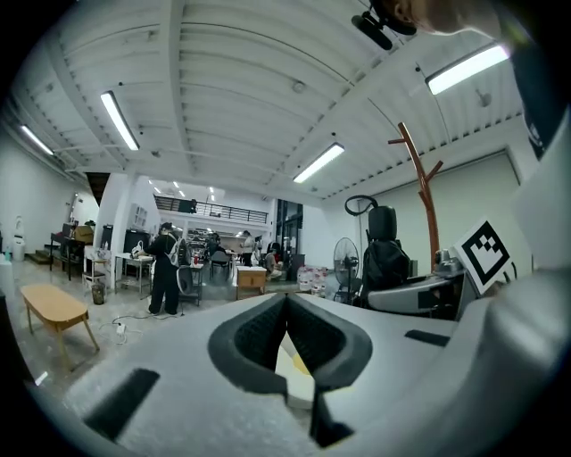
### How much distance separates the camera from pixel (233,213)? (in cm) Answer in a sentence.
The camera sees pixel (233,213) at a depth of 524 cm.

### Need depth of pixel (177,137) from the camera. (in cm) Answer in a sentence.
Along the camera's viewing axis, pixel (177,137) is 150 cm out.

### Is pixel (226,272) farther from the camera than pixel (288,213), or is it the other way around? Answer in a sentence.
In terms of distance to the camera, between pixel (226,272) and pixel (288,213) the larger belongs to pixel (288,213).

